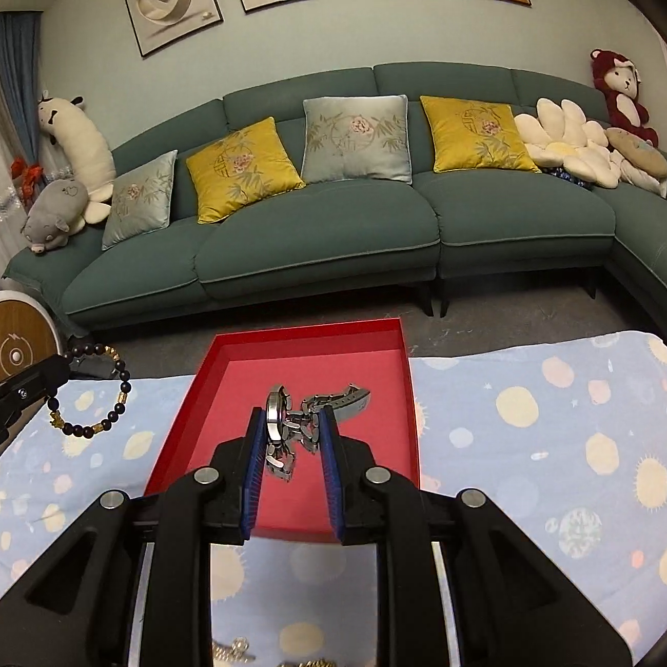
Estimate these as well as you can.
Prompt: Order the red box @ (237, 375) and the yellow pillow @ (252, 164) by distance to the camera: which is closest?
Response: The red box.

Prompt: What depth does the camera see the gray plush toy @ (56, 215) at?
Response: 101 centimetres.

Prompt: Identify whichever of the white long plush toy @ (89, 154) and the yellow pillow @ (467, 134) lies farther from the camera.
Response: The white long plush toy.

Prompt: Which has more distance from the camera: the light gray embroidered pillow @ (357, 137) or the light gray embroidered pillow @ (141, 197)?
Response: The light gray embroidered pillow @ (141, 197).

